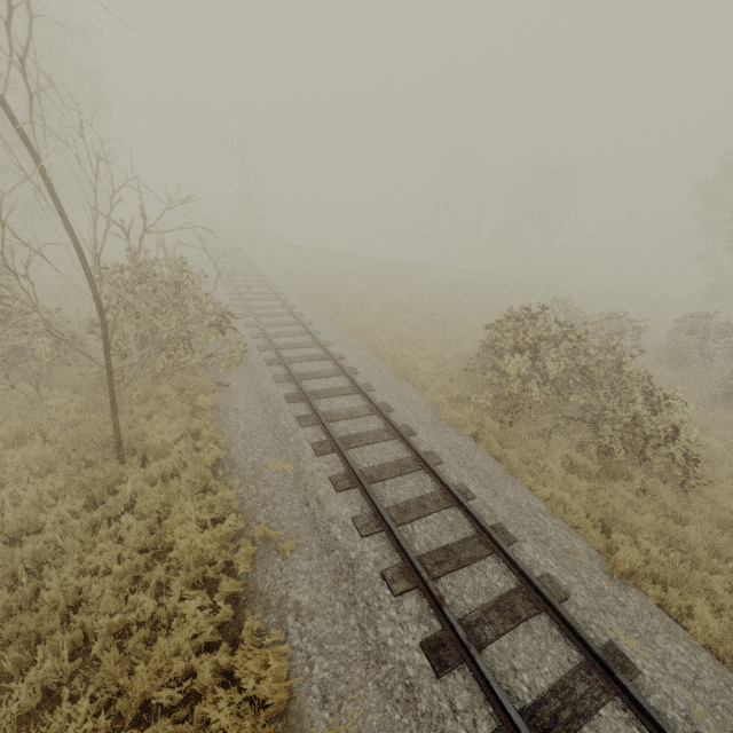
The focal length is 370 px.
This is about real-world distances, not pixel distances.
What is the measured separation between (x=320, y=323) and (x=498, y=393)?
23.8 ft

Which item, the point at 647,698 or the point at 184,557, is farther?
the point at 184,557

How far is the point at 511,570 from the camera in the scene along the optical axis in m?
5.75

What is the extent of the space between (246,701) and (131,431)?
5.76 m

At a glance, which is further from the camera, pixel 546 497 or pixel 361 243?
pixel 361 243

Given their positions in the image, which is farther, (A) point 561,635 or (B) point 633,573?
(B) point 633,573

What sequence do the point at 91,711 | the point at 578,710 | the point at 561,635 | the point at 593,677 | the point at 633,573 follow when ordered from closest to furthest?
the point at 91,711, the point at 578,710, the point at 593,677, the point at 561,635, the point at 633,573

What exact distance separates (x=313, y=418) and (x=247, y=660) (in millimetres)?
4794

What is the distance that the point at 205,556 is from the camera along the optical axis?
576cm

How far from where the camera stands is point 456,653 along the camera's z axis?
459 cm

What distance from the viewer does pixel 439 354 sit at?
14.5m

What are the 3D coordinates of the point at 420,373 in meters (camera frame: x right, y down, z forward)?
(1.75, 0.24, 11.79)

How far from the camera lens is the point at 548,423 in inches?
416

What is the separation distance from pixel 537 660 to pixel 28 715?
605cm

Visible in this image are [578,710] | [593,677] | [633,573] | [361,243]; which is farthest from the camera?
[361,243]

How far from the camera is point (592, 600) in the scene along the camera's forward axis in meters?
5.63

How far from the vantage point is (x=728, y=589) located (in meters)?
6.66

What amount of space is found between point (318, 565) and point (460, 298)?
19939 millimetres

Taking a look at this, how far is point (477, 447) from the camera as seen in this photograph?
8984mm

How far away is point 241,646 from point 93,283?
5552 millimetres
